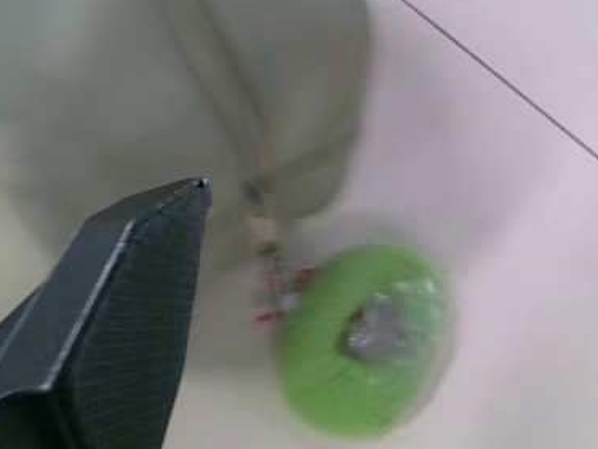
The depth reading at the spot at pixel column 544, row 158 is 27.4 cm.
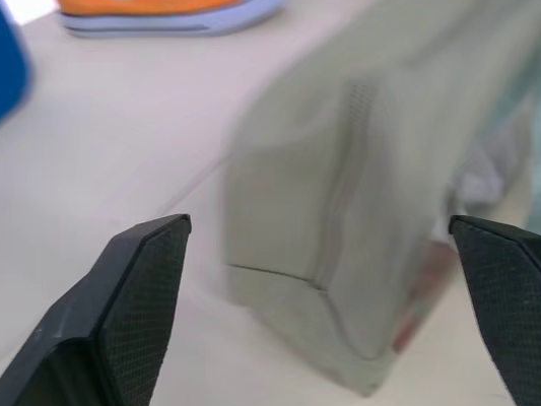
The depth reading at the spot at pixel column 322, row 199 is 12.3 cm.
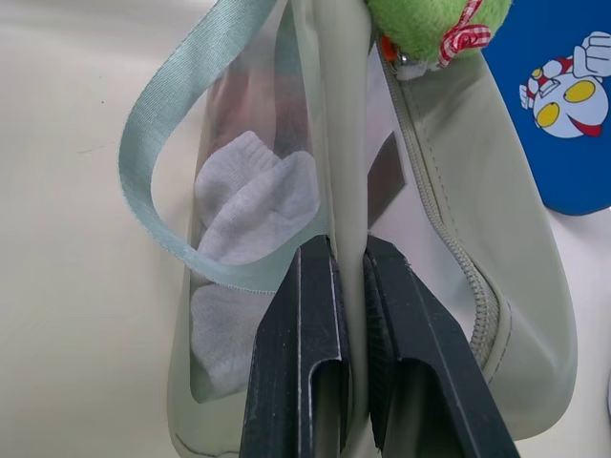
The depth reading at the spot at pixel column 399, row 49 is 11.6 cm.
